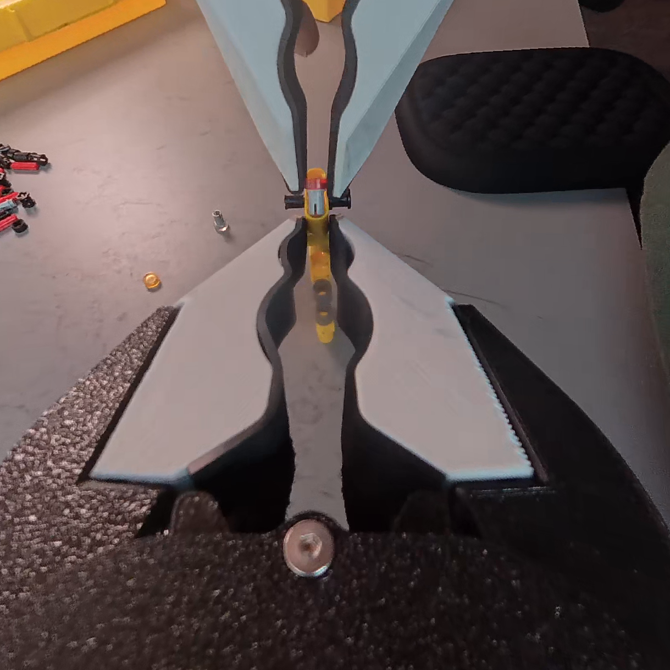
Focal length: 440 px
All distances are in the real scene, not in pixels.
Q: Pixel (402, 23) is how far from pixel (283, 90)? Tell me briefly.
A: roughly 3.3 cm
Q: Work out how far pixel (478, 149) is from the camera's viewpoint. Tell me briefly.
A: It's about 24.5 cm away.
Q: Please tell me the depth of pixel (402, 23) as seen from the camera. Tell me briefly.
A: That's 9.4 cm.
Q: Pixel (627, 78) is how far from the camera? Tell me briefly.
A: 27.7 cm from the camera.
